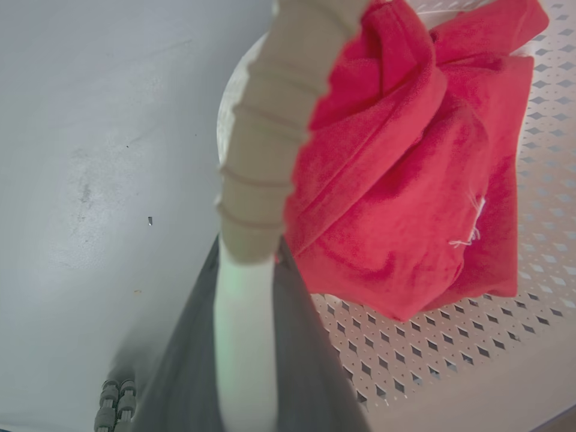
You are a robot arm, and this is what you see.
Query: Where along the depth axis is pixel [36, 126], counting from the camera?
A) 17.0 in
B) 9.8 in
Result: B) 9.8 in
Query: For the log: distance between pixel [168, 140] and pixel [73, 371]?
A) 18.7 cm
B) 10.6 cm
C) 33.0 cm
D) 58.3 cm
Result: C) 33.0 cm
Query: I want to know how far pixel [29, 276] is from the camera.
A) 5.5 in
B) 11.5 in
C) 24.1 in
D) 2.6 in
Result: B) 11.5 in
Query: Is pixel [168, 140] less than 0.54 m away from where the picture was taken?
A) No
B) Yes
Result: B) Yes
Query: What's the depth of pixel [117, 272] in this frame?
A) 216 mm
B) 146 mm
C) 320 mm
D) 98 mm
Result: C) 320 mm
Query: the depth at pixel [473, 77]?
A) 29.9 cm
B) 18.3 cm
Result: B) 18.3 cm
